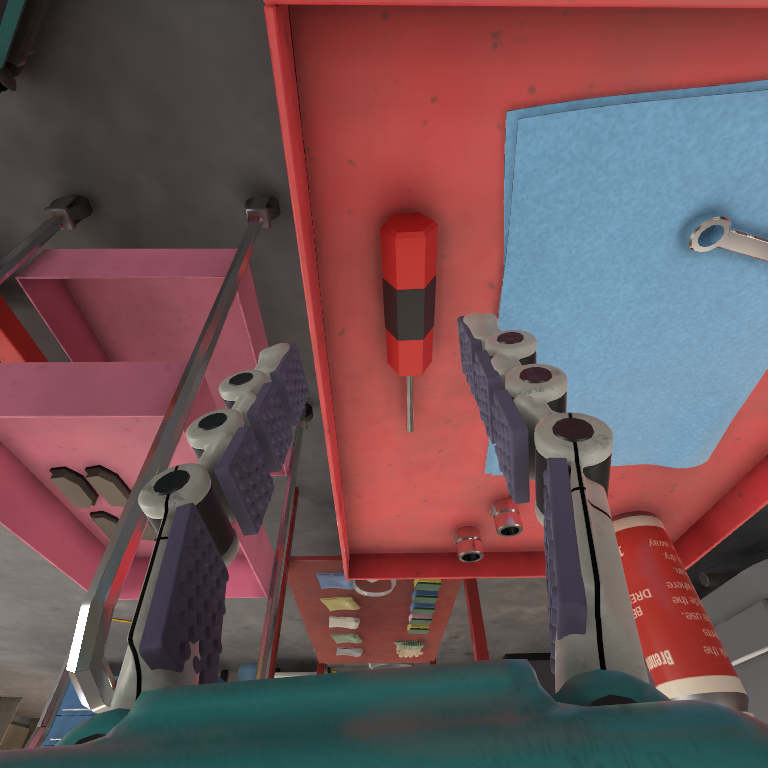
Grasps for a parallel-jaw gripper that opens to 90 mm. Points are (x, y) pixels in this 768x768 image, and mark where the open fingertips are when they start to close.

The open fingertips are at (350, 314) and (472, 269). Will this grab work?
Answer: Yes

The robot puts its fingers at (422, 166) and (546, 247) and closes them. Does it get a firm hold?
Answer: No

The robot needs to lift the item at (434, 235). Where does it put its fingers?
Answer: [[365, 295], [452, 293]]

